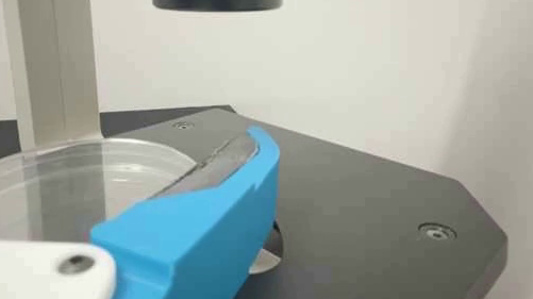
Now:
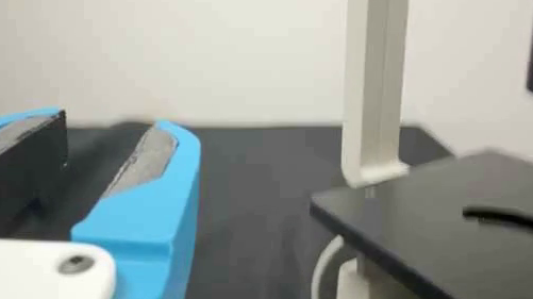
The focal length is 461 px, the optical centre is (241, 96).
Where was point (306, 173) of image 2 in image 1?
hidden
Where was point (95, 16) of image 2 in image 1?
out of view
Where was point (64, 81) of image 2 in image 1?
out of view
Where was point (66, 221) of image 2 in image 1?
out of view
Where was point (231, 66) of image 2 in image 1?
out of view
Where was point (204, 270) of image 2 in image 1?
out of view
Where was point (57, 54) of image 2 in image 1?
out of view
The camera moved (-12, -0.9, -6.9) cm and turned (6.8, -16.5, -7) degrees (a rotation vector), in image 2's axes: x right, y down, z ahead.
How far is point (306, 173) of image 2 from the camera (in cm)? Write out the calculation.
In image 1: hidden, so can't triangulate
Depth ≈ 57.5 cm
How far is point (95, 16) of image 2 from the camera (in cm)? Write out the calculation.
In image 1: out of view, so can't triangulate
Depth ≈ 78.0 cm
